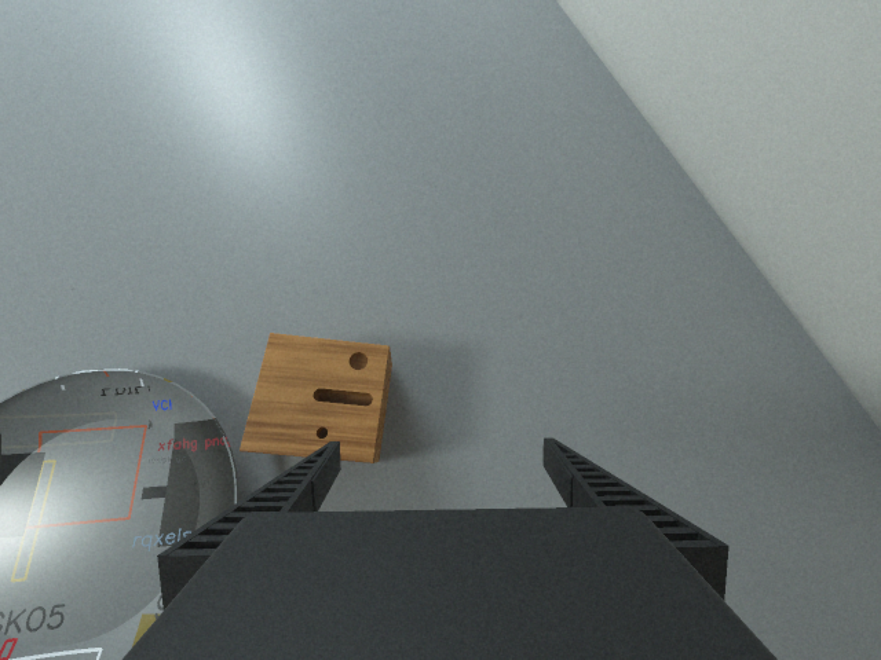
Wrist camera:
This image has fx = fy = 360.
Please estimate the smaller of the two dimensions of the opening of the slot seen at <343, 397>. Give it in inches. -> approx. 0.4 in
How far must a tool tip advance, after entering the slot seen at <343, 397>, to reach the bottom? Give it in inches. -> approx. 0.7 in
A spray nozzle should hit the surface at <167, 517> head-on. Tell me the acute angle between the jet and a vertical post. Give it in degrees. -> approx. 0°
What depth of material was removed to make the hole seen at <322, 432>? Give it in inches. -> approx. 0.4 in
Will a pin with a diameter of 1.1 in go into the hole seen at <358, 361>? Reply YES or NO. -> NO
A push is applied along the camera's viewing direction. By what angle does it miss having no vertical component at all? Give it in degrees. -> approx. 70°
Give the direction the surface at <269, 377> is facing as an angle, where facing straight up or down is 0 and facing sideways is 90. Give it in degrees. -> approx. 0°
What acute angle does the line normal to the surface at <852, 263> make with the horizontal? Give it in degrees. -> approx. 0°
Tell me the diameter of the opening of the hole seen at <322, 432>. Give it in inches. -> approx. 0.3 in
